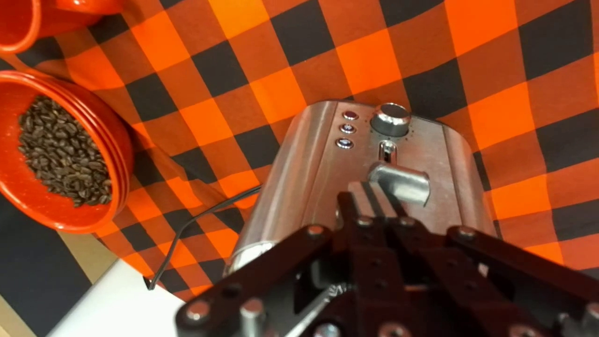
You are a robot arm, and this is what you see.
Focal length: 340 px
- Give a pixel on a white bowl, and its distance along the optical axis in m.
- This image doesn't seem to have a white bowl in it.
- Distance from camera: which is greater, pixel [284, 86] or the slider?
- Pixel [284, 86]
